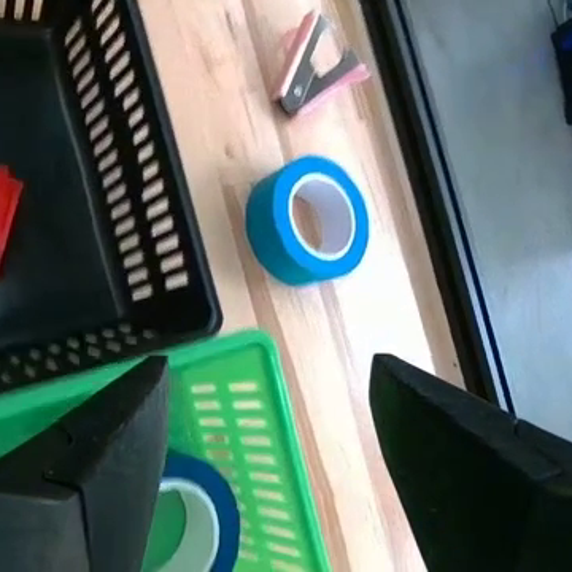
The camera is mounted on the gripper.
Trimming a strip off just one side edge, which side, left or right, would you crop to cut out the tape roll located at (194, 517) but keep the stapler located at (299, 83)?

Left.

After rotating the image 180 degrees, is the stapler located at (299, 83) on the right or left of the tape roll located at (194, 517)?

Left.

